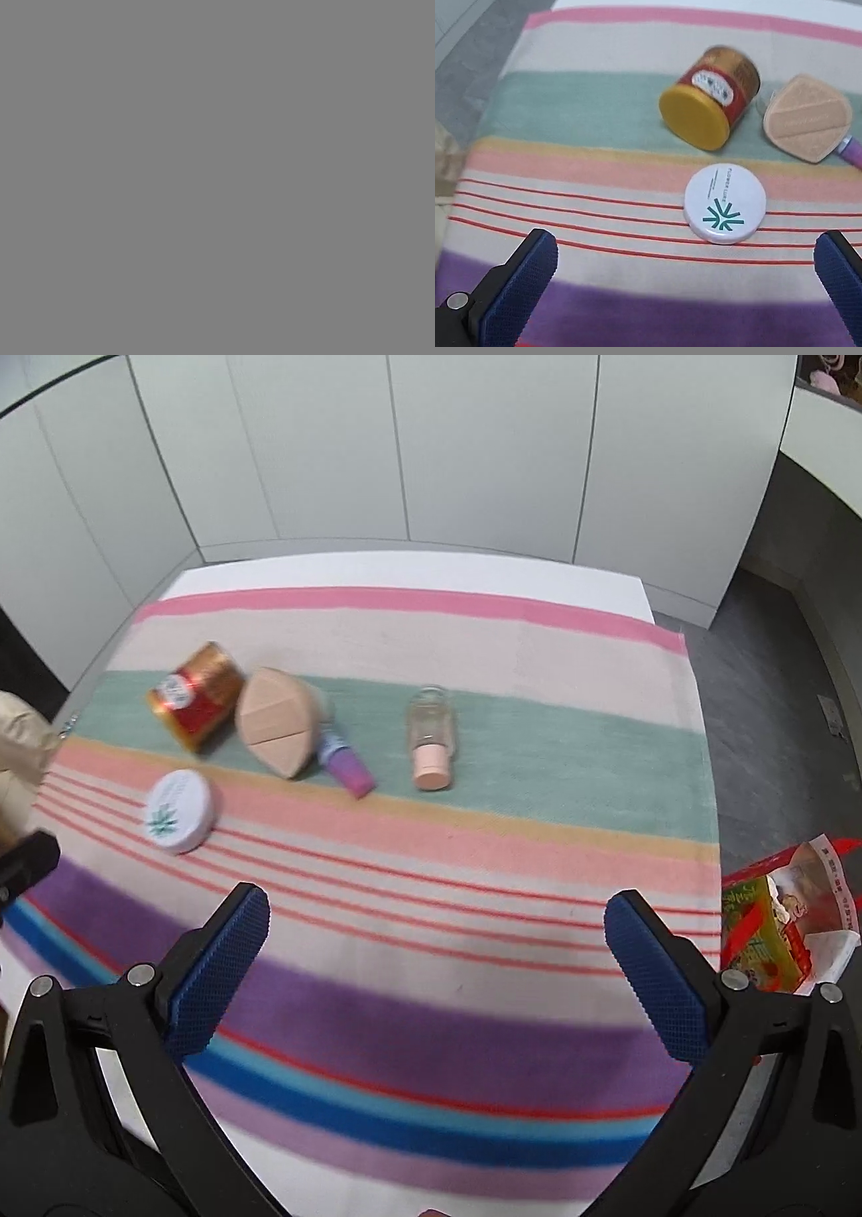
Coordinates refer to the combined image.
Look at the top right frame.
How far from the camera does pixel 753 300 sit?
0.190 metres

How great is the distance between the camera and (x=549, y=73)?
0.301 meters

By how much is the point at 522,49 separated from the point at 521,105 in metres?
0.091

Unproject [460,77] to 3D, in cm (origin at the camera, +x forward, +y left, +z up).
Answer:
(100.5, 71.8, 33.5)

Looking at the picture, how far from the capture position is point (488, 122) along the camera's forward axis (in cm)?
27.9

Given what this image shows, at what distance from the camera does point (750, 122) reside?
25.5 cm

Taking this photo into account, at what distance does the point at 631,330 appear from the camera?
0.620 ft

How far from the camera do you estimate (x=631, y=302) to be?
19.8 cm

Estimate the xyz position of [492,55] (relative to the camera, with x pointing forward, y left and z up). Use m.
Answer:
(1.039, 0.597, 0.422)

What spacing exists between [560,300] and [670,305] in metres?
0.074

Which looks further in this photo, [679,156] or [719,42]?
[719,42]

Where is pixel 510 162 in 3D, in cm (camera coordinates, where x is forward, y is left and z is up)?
(25.5, 11.8, 0.8)

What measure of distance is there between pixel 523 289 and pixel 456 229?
186 millimetres

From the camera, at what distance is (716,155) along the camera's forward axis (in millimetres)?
243

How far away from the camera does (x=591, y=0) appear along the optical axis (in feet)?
1.187

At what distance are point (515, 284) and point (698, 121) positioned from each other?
168 millimetres

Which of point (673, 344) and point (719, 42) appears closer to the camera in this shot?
point (673, 344)

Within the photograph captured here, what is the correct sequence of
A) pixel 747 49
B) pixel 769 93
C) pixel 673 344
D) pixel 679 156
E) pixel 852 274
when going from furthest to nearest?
pixel 747 49
pixel 769 93
pixel 679 156
pixel 673 344
pixel 852 274

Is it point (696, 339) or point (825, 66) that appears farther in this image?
point (825, 66)

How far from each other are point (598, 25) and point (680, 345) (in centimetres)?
32.5

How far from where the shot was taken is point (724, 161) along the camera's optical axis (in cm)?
23.9

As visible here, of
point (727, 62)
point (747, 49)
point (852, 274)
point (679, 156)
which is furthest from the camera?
point (747, 49)

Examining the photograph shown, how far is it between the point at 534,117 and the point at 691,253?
7.11 inches
